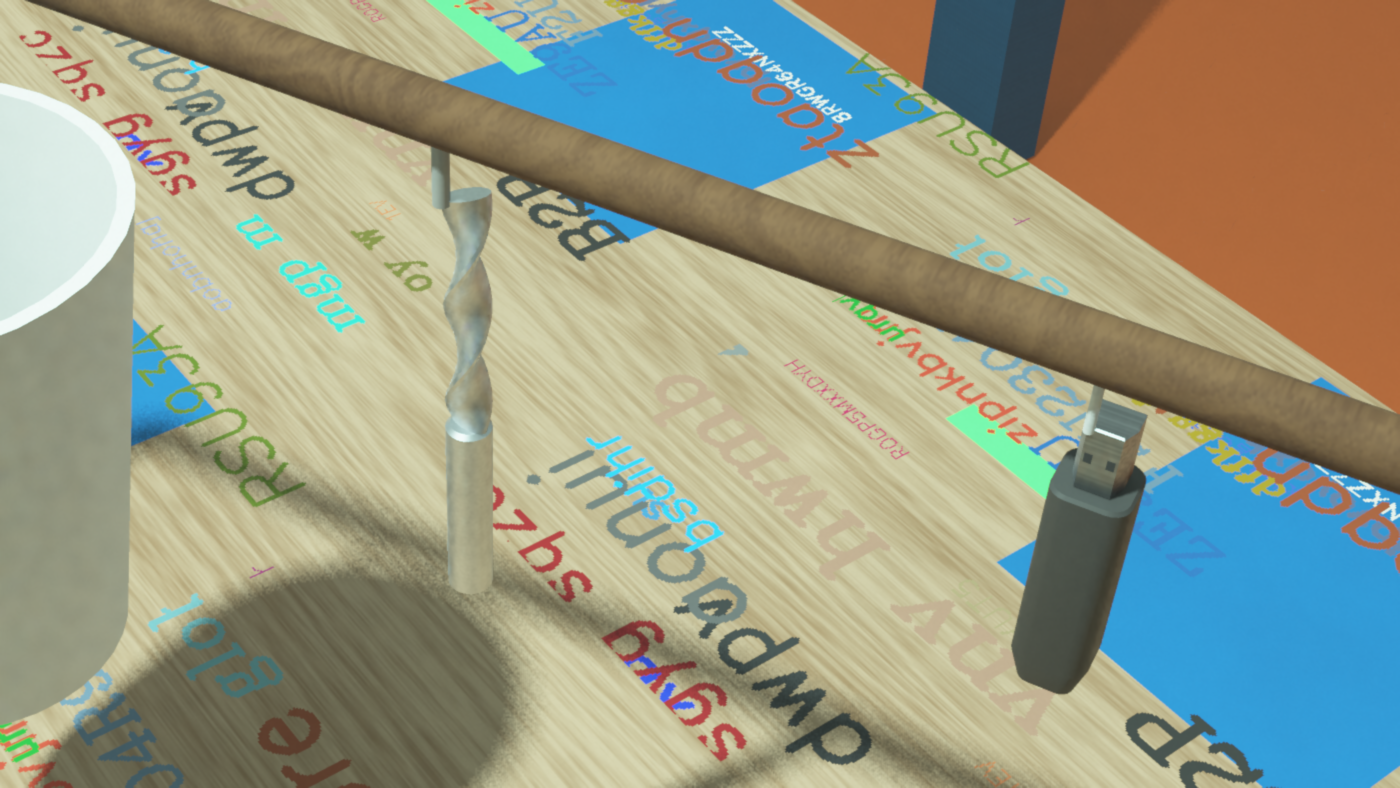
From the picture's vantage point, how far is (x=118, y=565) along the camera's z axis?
0.40 metres

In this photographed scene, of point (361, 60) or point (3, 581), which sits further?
point (3, 581)

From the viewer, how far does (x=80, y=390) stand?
1.164ft

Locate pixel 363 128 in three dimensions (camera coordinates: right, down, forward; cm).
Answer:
(-11.0, -8.7, 69.0)

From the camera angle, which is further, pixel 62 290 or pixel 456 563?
pixel 456 563

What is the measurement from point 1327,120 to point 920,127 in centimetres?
149.1

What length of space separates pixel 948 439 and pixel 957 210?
11.1 centimetres

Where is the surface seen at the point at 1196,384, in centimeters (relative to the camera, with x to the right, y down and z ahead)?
(6.7, -0.1, 28.6)

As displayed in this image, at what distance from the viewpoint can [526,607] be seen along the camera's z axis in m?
0.53

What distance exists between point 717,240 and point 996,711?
0.791 ft

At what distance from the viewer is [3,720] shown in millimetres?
398

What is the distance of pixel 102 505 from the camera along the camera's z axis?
381mm

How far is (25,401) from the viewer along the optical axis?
1.127ft

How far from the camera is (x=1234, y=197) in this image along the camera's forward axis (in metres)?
1.98

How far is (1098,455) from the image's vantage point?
0.31 m

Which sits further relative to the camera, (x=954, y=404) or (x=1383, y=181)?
(x=1383, y=181)

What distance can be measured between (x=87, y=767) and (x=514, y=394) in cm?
16.5

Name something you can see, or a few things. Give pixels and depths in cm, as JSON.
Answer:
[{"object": "plug", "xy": [1080, 552], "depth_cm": 31.4}]
